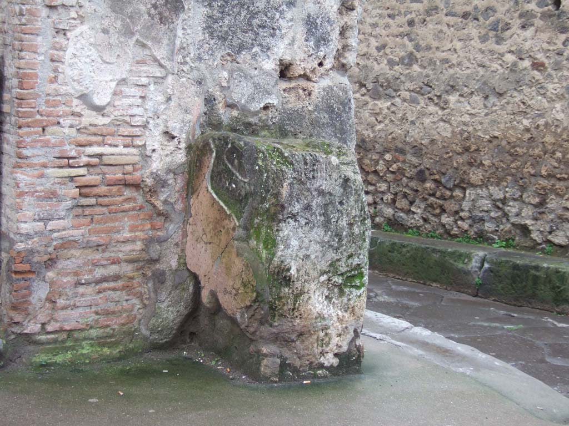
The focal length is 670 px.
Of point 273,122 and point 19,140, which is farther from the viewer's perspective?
point 273,122

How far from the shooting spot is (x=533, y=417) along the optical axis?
294 centimetres

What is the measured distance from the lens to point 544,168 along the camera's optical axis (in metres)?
6.22

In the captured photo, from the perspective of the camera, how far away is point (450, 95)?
696cm

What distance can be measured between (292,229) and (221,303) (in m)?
0.55

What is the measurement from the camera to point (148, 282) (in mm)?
3326

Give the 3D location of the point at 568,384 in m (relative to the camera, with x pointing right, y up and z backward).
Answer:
(1.74, -1.05, -4.09)

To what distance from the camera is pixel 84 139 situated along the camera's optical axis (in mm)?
3025

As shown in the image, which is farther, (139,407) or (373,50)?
(373,50)

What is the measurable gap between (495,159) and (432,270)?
1258mm

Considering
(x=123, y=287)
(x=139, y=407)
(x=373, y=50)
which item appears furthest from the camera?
(x=373, y=50)

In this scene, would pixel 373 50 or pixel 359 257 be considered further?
pixel 373 50

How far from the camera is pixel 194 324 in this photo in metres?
3.46

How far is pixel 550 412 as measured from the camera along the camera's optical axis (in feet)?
9.96

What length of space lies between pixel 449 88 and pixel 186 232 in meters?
4.46

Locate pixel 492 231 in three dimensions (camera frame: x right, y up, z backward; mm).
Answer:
(2074, -186, -6668)

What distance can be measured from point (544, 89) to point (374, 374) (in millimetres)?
4031

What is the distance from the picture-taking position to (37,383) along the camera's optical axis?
2879mm

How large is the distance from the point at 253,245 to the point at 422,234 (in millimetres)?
4674

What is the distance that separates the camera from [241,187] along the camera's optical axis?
9.82ft

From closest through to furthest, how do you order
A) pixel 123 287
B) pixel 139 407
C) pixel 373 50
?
pixel 139 407 → pixel 123 287 → pixel 373 50

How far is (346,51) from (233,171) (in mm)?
1037

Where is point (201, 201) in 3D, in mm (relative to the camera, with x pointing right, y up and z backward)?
(-397, 57, -3219)
